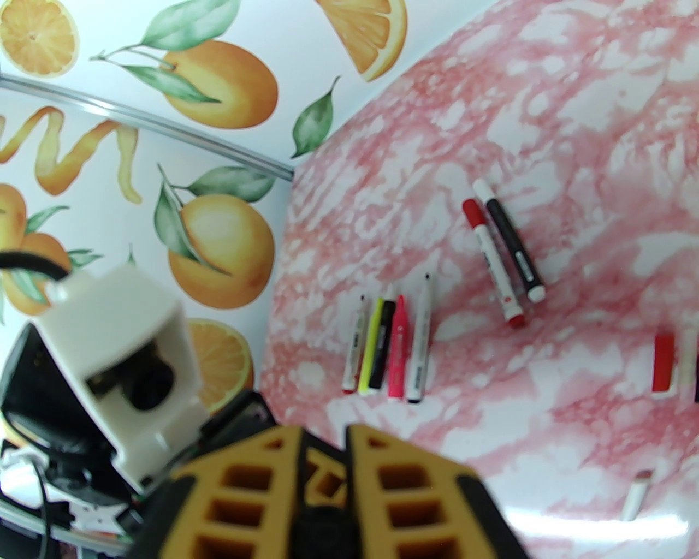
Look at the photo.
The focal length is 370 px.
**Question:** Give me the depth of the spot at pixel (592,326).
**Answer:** 21.3 cm

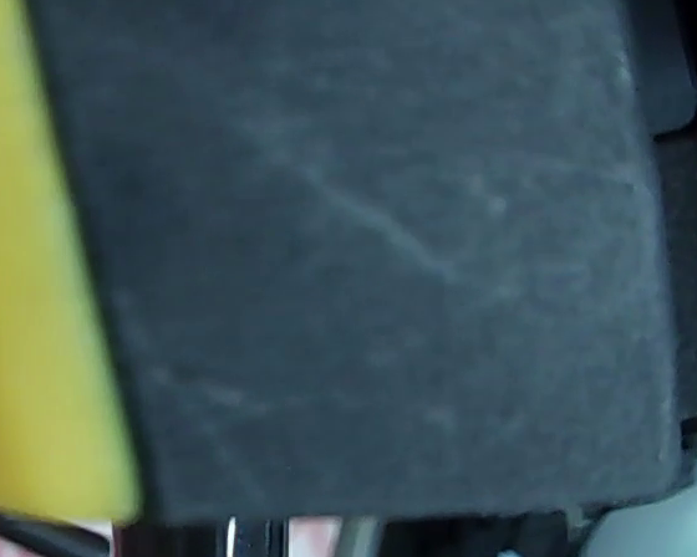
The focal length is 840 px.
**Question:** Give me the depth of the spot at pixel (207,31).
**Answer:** 3.2 cm

